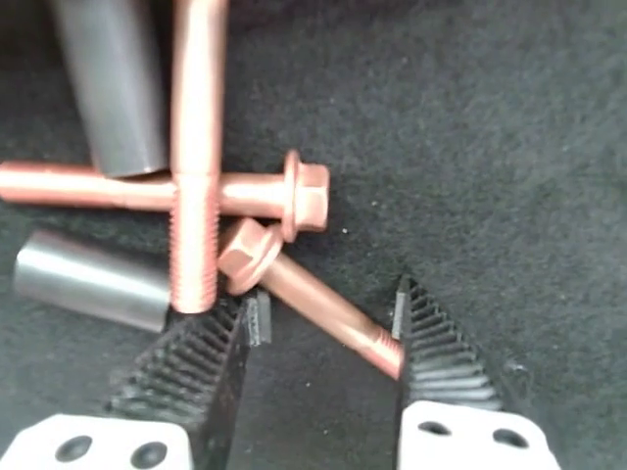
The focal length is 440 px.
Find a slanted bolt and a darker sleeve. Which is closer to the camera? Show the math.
Slanted bolt: at (314, 300), depth ~ 12.5 cm
Darker sleeve: at (114, 88), depth ~ 9.7 cm
Comparison: 9.7 < 12.5
Closer to the camera: darker sleeve
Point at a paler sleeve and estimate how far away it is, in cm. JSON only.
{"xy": [88, 278], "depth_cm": 11.7}
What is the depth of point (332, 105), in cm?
11.3
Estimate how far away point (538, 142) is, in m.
0.117
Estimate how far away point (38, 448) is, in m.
0.071
